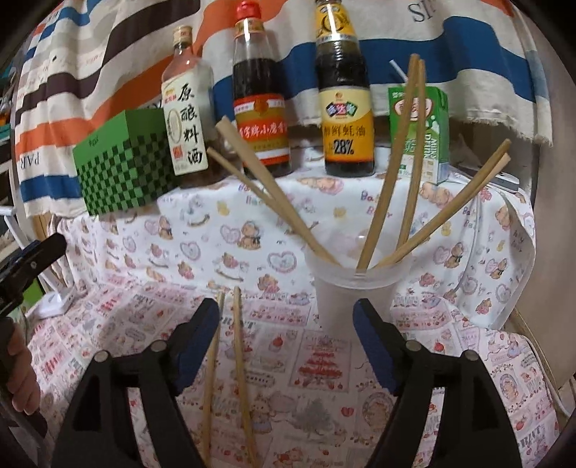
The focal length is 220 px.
Looking at this photo, would you say point (258, 152) is nearer to the camera than point (182, 367)?
A) No
B) Yes
A
Looking at this photo, would you say point (400, 250) is nearer to the camera than point (349, 235)?
A) No
B) Yes
B
Looking at this photo, would you say point (244, 305) is nearer to the camera than point (378, 359)?
A) Yes
B) No
B
How far into the scene is point (290, 111), counting from the camera?
A) 25.4 centimetres
B) 12.3 centimetres
C) 52.6 centimetres
A
